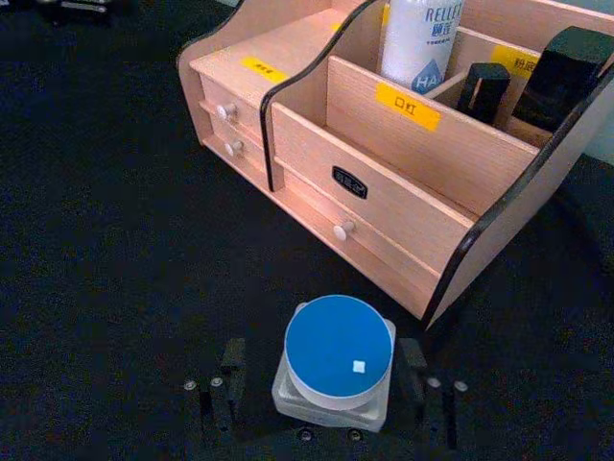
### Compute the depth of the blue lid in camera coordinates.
0.178 m

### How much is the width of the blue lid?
0.049 m

